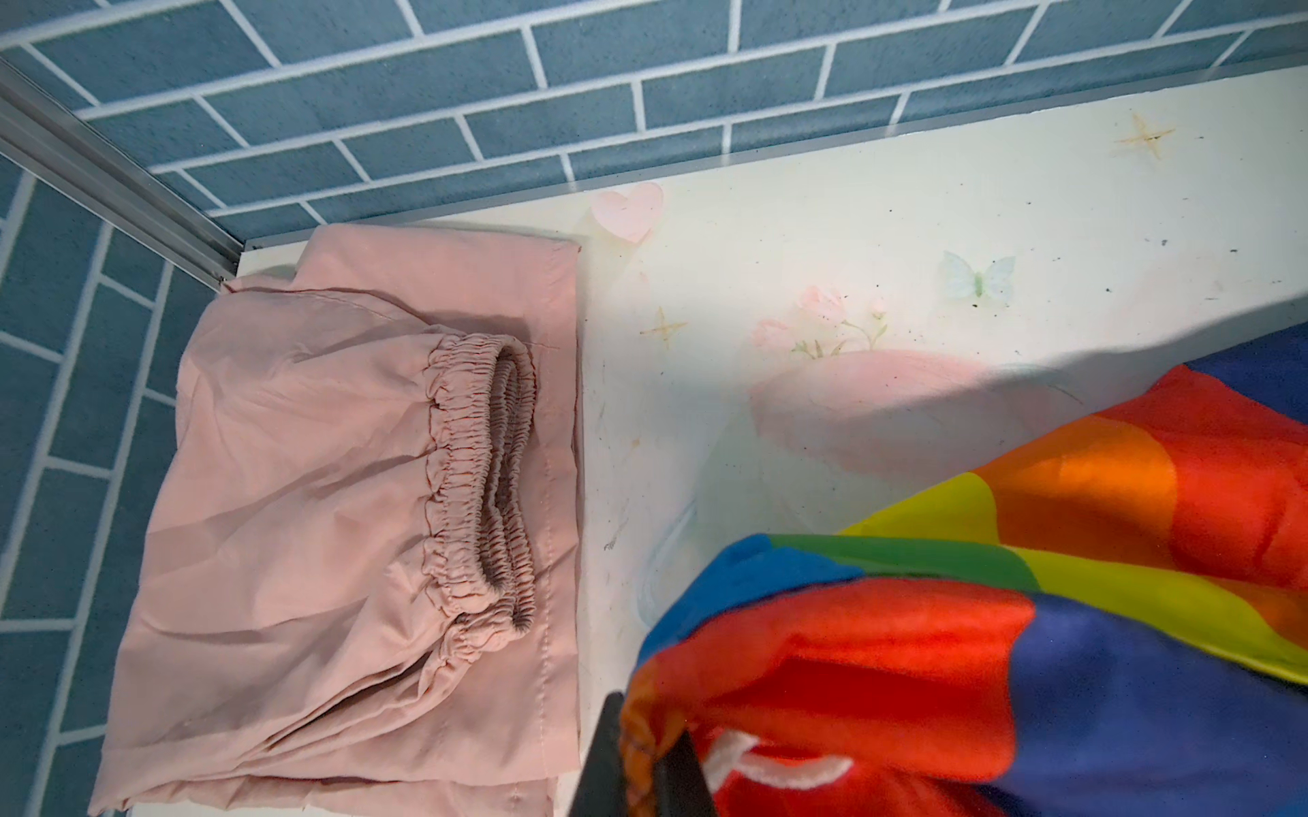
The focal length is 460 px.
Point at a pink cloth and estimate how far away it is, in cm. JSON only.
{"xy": [347, 653], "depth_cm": 22.1}
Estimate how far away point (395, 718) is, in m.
0.232
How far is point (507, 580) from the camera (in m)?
0.229
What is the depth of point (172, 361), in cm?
35.8
